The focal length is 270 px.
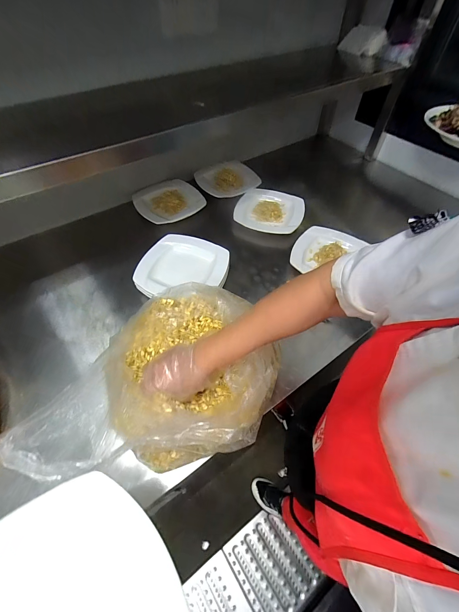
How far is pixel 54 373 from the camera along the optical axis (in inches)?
21.46

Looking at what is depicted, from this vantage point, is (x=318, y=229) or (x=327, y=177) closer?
(x=318, y=229)

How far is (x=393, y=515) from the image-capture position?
18.0 cm

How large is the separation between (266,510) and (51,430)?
0.956 metres

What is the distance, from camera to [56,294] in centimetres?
63.5

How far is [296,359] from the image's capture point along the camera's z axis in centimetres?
56.5

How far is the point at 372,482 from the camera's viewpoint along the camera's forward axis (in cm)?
20.3

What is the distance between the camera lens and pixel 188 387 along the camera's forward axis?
0.405 meters

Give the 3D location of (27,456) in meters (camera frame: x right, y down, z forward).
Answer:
(-0.227, 0.170, 0.301)

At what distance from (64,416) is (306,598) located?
1.052 metres

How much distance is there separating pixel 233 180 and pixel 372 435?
0.800 meters

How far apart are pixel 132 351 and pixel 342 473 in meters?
0.375

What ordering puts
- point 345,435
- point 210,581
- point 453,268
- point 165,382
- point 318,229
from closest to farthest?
point 453,268
point 345,435
point 165,382
point 318,229
point 210,581

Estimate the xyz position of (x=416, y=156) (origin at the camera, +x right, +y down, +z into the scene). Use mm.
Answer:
(630, -503, 902)

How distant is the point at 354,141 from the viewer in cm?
95.1

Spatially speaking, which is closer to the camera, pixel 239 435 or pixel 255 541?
pixel 239 435

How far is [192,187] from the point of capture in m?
0.812

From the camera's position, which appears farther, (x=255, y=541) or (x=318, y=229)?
(x=255, y=541)

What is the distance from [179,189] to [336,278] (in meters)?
0.641

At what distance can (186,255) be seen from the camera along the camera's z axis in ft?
2.184

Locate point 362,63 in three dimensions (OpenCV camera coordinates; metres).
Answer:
(0.340, -0.617, 0.681)

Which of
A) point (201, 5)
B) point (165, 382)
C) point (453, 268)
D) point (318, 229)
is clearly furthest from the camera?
point (318, 229)

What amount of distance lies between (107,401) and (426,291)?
41.5 centimetres
